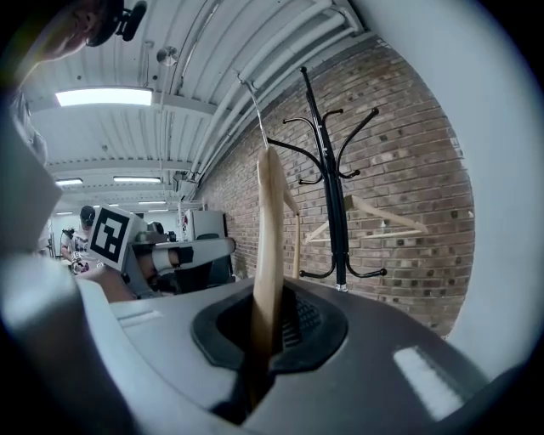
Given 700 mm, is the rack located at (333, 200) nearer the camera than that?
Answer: yep
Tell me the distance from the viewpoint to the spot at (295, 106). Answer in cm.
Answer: 91.3 cm
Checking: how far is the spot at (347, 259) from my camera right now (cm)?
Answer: 36.0 cm
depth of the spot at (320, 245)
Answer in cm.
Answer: 86.7 cm
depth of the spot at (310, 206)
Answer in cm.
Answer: 90.5 cm
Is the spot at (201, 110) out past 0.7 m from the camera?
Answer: yep
